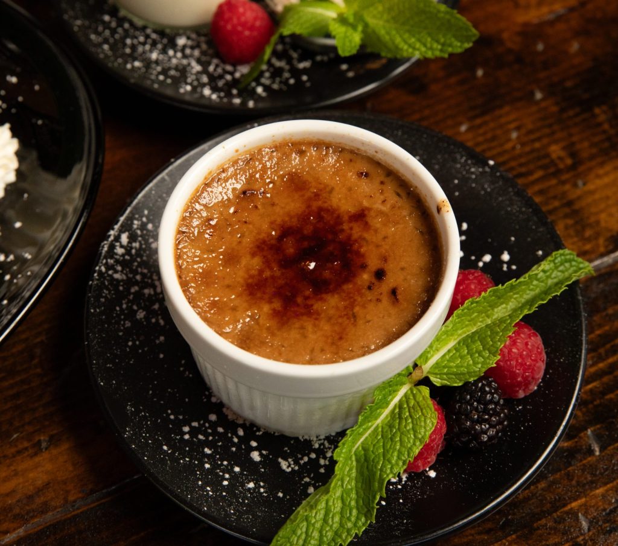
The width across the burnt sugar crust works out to 8.1 centimeters.
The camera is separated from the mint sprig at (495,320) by 34.4 centimeters.
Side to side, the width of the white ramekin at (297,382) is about 9.3 centimeters.
